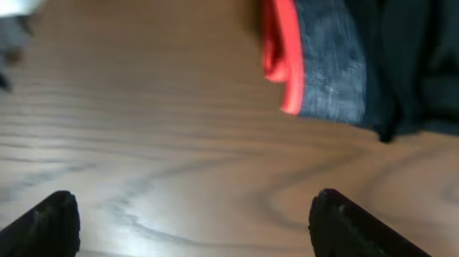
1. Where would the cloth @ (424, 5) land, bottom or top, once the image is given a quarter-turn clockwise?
bottom
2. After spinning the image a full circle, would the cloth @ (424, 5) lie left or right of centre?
right
